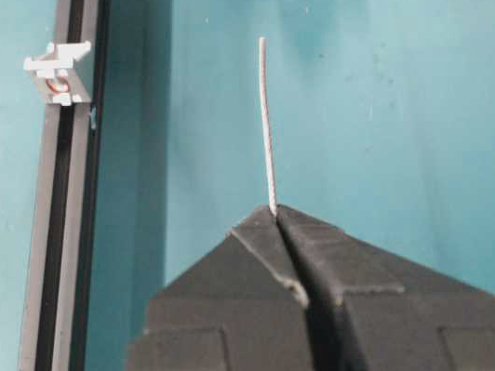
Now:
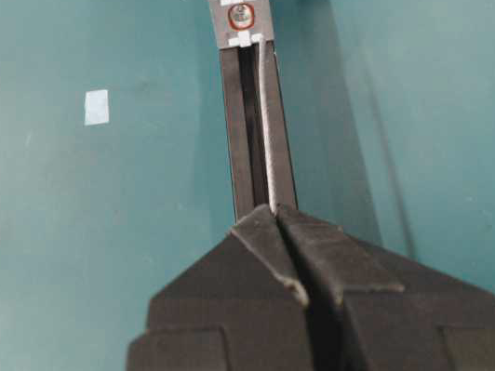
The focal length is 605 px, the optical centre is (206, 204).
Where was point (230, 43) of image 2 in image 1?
[53, 100]
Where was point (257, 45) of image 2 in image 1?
[76, 105]
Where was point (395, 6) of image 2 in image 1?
[223, 63]
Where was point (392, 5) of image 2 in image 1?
[220, 61]
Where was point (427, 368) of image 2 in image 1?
on the gripper
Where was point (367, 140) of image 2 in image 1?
[174, 185]
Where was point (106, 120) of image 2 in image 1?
out of view
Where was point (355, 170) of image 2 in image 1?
[159, 211]
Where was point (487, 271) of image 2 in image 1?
hidden
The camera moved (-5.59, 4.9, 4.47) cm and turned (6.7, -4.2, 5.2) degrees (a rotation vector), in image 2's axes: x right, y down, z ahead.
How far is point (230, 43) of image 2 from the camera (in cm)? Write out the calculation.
Match in image 1: (53, 100)
Lens distortion: small
Corrected for the turn = (53, 100) rotated by (-6.7, 4.2, -5.2) degrees = (96, 185)
Disparity in y = 185 - 43 = 142 px
Pixels from centre = 185 - 204 = -19 px
Depth = (focal length · move down - pixels from centre · move ahead) / disparity = (605 · 4.9 - (-19) · 4.47) / 142 = (2964.5 - (-84.93)) / 142 = 3049.43 / 142 = 21.5 cm
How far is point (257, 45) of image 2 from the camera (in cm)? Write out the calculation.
Match in image 1: (76, 105)
Lens distortion: small
Corrected for the turn = (76, 105) rotated by (-6.7, 4.2, -5.2) degrees = (118, 187)
Disparity in y = 187 - 45 = 142 px
Pixels from centre = 187 - 204 = -17 px
Depth = (focal length · move down - pixels from centre · move ahead) / disparity = (605 · 4.9 - (-17) · 4.47) / 142 = (2964.5 - (-75.99)) / 142 = 3040.49 / 142 = 21.4 cm
